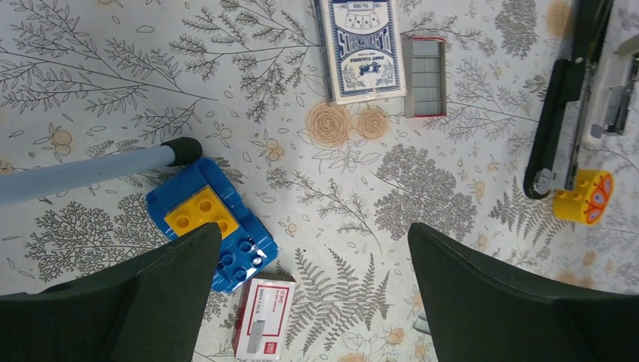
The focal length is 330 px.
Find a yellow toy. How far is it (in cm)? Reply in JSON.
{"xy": [579, 204], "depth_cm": 34.7}
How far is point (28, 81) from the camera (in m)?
0.206
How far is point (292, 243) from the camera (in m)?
0.277
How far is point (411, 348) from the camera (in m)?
0.333
